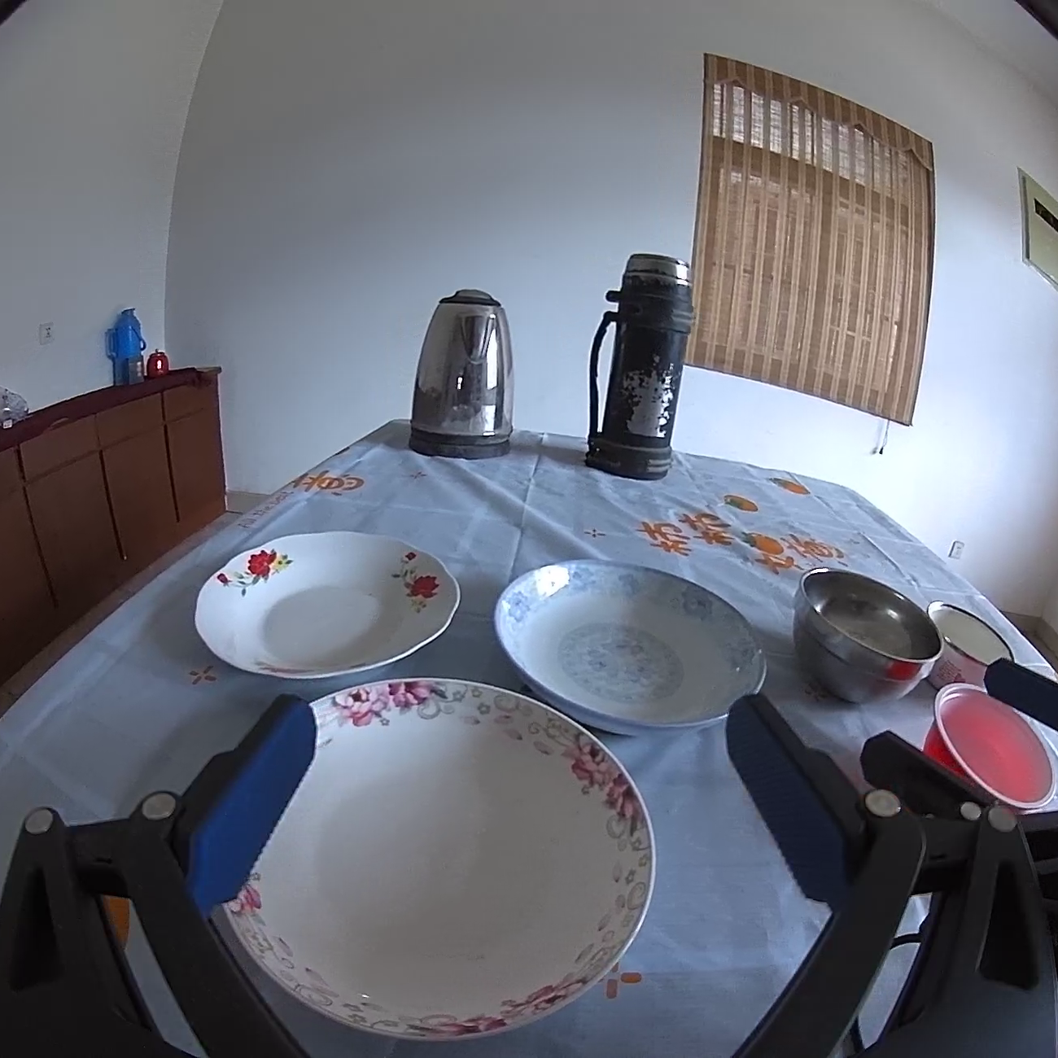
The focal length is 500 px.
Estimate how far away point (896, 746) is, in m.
0.109
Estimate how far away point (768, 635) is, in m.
0.361
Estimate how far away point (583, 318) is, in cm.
176.3
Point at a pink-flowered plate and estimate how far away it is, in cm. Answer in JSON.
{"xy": [444, 855], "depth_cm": 18.0}
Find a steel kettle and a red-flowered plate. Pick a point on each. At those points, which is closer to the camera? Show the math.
Steel kettle: at (465, 374), depth ~ 67.3 cm
Red-flowered plate: at (326, 602), depth ~ 33.8 cm
Compare the depths: 33.8 < 67.3
Answer: red-flowered plate
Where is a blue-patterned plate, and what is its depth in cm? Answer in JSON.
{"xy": [631, 643], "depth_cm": 33.2}
